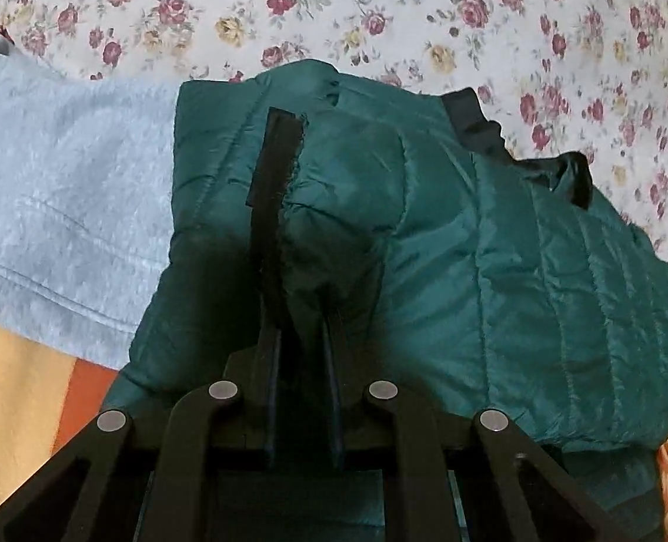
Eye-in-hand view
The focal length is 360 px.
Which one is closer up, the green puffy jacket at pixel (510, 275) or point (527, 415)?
Point (527, 415).
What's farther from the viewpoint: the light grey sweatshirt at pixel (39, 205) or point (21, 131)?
Point (21, 131).
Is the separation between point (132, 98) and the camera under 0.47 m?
Yes.
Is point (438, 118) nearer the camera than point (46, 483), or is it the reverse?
Point (46, 483).
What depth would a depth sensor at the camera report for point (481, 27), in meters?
0.242 m.
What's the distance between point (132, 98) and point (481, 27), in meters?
0.288 m.
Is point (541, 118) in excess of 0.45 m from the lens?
No.
